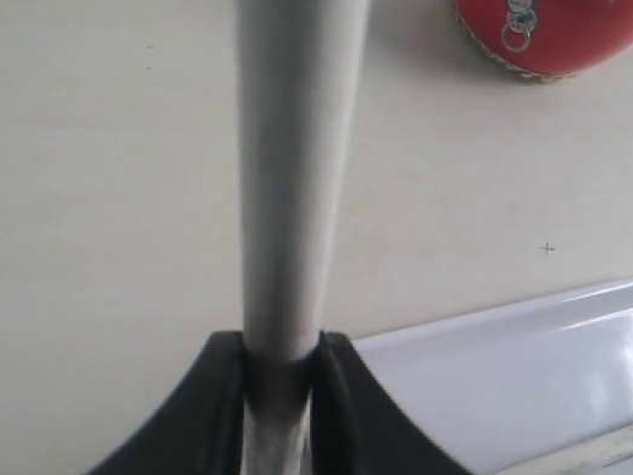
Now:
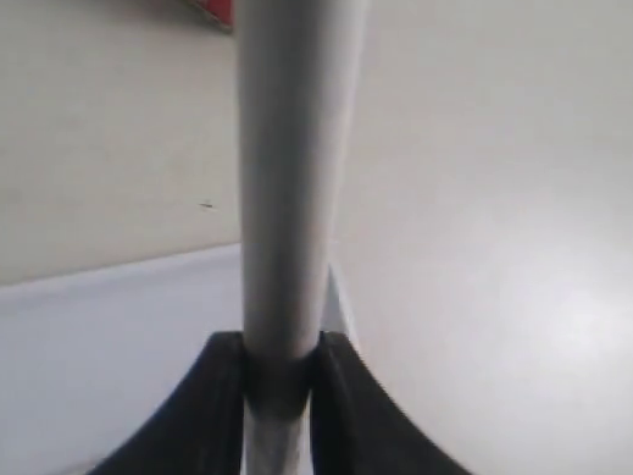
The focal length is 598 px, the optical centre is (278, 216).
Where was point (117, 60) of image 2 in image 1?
[439, 116]
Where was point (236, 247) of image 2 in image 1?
[586, 289]
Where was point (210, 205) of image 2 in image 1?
[551, 248]
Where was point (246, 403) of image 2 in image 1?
on the gripper
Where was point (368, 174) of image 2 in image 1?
out of view
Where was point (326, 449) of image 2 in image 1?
on the gripper
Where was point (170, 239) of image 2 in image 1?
[520, 283]
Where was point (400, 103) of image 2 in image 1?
out of view
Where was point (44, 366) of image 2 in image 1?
[436, 410]
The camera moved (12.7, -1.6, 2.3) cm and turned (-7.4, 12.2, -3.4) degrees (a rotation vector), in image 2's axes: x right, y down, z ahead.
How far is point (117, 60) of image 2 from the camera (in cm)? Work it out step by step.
Match in image 1: (439, 116)
Lens distortion: small
Without the rotation = (439, 116) rotated by (7.4, -12.2, 3.4) degrees = (318, 45)
Disparity in x = 318 - 117 = 201 px
Pixels from centre = 318 - 278 = 40 px
Depth = (focal length * move right - pixels from centre * move ahead) / disparity = (598 * 12.7 - 40 * 2.3) / 201 = (7594.6 - 92) / 201 = 7502.6 / 201 = 37.3 cm
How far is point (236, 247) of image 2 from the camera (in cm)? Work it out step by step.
Match in image 1: (586, 289)
Lens distortion: small
Without the rotation = (586, 289) rotated by (7.4, -12.2, 3.4) degrees = (435, 221)
Disparity in x = 435 - 236 = 199 px
Pixels from centre = 435 - 278 = 157 px
Depth = (focal length * move right - pixels from centre * move ahead) / disparity = (598 * 12.7 - 157 * 2.3) / 199 = (7594.6 - 361.1) / 199 = 7233.5 / 199 = 36.3 cm
